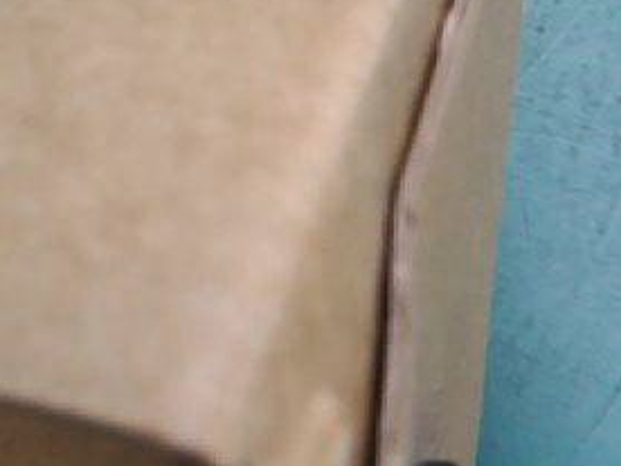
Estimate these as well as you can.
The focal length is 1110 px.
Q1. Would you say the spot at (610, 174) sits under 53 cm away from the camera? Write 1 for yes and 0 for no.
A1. 1

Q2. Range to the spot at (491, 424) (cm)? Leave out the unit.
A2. 30.2

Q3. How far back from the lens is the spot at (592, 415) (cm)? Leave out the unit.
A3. 29.9

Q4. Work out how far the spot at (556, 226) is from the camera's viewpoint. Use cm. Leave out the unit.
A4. 30.9

